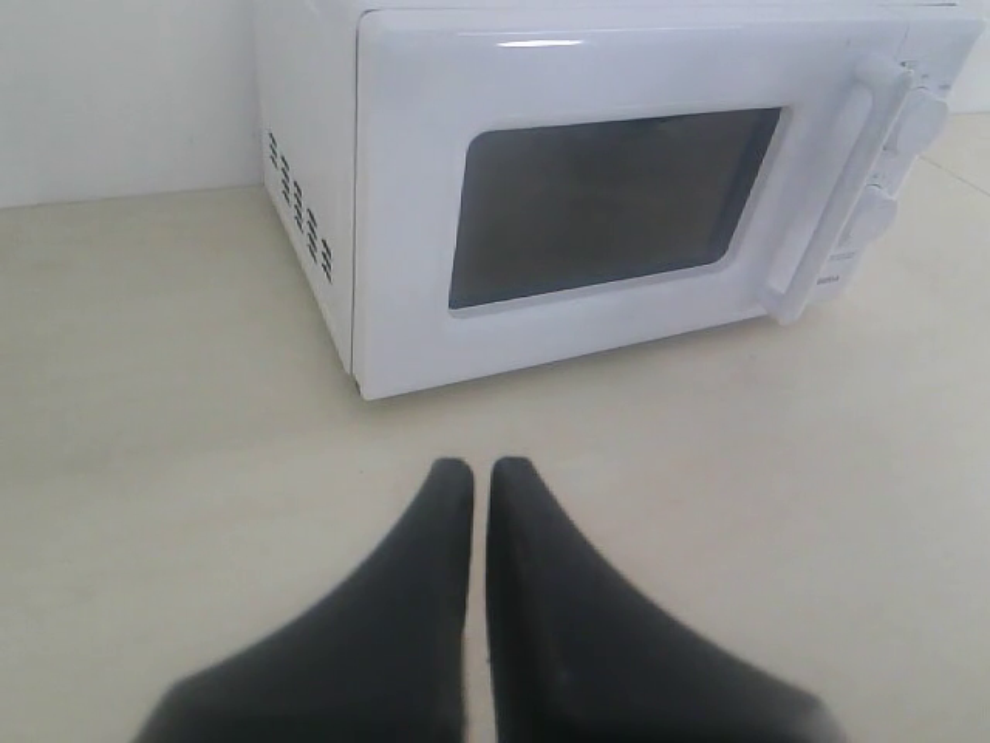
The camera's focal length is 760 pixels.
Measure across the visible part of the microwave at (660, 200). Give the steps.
Physical size ≈ 48.3 cm
Endpoints: (271, 200), (896, 200)
Size in the image = 896 - 271 = 625 px
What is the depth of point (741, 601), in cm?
42.9
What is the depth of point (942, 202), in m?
0.88
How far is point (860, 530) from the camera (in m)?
0.48
